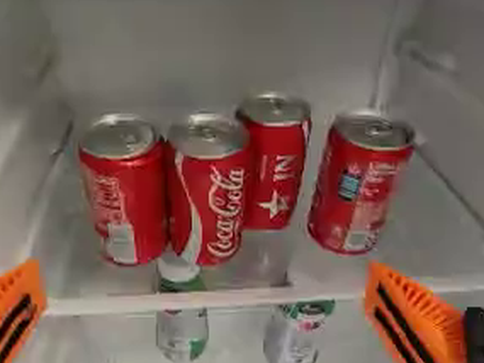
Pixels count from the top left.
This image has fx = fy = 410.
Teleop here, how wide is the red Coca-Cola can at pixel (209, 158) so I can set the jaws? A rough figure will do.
0.06 metres.
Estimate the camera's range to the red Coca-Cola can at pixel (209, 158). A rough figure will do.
0.26 metres.
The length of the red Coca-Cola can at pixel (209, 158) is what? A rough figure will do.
0.11 metres.
